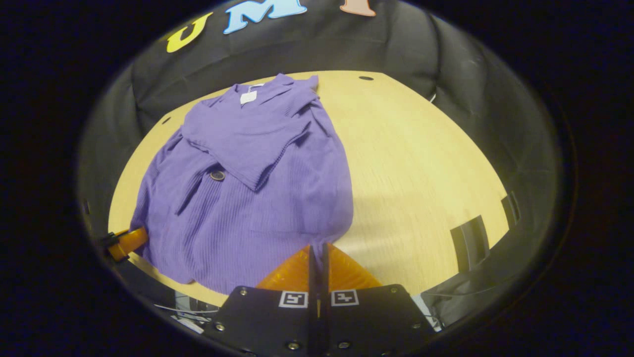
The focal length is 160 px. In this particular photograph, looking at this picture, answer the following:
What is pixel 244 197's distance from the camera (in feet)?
0.510

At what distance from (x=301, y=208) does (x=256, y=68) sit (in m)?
0.685

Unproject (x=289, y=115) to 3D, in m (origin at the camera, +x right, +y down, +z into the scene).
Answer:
(-0.046, -0.128, 0.241)

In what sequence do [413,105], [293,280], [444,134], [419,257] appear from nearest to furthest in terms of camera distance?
[293,280] < [419,257] < [444,134] < [413,105]

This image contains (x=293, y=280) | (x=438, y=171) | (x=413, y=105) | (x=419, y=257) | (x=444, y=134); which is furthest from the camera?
(x=413, y=105)

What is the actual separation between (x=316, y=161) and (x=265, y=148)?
0.067 m

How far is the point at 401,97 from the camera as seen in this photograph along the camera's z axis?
321 millimetres

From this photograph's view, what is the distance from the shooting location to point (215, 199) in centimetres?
14.9

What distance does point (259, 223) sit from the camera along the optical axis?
14.2 cm

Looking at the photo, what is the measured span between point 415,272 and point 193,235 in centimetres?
23.3

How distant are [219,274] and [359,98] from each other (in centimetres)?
42.4

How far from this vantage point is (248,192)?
0.160 meters

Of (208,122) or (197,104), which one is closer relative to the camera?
(208,122)

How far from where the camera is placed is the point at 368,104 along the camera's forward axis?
11.46 inches

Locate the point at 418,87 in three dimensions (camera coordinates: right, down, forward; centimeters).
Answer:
(46.5, -49.9, 48.9)

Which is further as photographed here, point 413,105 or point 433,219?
point 413,105

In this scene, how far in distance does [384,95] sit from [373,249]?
1.292 ft

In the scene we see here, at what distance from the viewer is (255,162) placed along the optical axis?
0.569 ft

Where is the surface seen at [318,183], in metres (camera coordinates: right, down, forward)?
(0.001, 0.001, 0.171)

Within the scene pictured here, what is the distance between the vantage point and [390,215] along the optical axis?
0.504ft

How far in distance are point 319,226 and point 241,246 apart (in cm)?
7.8

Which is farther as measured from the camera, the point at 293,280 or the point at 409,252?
the point at 409,252

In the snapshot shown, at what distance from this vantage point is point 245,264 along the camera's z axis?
0.115 m
